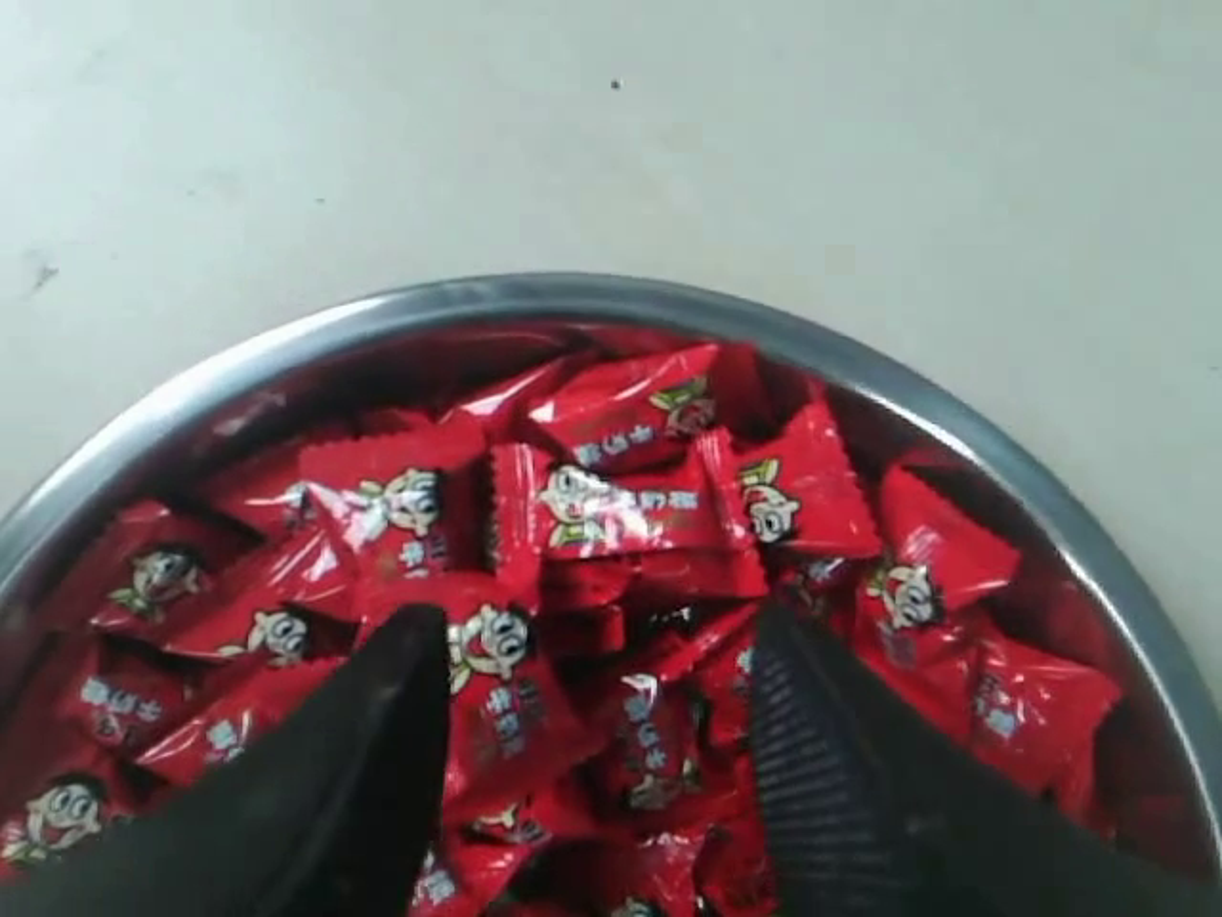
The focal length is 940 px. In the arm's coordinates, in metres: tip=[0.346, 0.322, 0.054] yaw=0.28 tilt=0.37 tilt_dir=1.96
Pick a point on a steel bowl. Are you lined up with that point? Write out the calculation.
Steel bowl: at (430, 339)
Spot straight below the gripper: (609, 605)
Gap right in the picture ≈ -0.032 m
Gap up in the picture ≈ 0.046 m
Picture right, in the arm's axes = (cos(yaw), sin(yaw)) = (cos(0.28), sin(0.28)) = (0.961, 0.276)
Picture up, in the arm's axes = (-sin(yaw), cos(yaw)) = (-0.276, 0.961)
Move = gap right × picture right + gap up × picture up = -0.032 × (0.961, 0.276) + 0.046 × (-0.276, 0.961) = (-0.043, 0.035) m
Goal = tip + move = (0.346, 0.322) + (-0.043, 0.035) = (0.303, 0.357) m
Distance to move = √((-0.043)² + 0.035²) = 0.055 m
Lined up (within 0.02 m)? 0.055 ≥ 0.02, so no
